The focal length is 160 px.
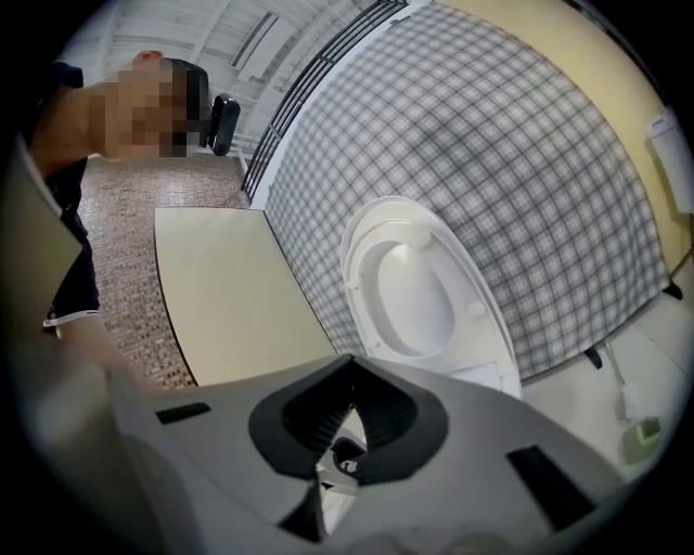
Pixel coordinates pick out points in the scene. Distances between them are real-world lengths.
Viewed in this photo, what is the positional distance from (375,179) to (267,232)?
3.314 feet

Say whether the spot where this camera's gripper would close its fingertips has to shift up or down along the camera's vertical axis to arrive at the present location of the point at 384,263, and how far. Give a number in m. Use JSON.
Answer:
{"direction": "up", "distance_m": 0.090}

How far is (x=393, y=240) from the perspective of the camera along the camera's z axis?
38.7 cm

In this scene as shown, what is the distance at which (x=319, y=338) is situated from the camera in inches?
44.92

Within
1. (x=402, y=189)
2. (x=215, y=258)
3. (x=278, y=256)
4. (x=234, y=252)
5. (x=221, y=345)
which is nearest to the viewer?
(x=402, y=189)

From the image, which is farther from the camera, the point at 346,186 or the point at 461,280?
the point at 346,186

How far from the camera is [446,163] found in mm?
438

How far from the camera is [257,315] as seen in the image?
90.6 centimetres

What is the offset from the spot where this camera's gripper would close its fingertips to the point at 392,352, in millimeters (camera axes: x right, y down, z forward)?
(132, 163, 322)

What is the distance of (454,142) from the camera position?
0.401 m

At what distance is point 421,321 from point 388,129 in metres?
0.706

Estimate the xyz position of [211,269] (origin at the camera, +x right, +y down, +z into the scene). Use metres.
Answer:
(-0.812, -0.042, 0.815)

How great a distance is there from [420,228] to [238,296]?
3.280 feet

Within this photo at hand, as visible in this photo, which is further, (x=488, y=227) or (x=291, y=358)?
(x=291, y=358)

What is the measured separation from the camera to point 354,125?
56.9cm

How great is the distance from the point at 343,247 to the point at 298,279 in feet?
2.578

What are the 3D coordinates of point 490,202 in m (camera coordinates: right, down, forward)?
(0.454, -0.236, 0.395)

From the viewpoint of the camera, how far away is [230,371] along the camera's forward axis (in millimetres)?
655

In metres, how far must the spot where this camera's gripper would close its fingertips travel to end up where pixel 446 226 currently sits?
0.368

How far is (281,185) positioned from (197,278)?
812 mm

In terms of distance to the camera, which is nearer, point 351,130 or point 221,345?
point 351,130

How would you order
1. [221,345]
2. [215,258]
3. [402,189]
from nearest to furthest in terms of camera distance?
[402,189] → [221,345] → [215,258]

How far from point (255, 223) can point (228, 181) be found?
10.430ft

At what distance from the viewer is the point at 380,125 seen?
0.513 meters

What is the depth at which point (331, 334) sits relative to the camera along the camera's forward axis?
1.164 m

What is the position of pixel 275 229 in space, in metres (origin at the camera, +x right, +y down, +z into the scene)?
(-0.588, -0.388, 1.253)

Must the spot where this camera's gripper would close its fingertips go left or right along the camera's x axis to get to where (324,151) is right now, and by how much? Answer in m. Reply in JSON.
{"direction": "left", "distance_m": 0.108}
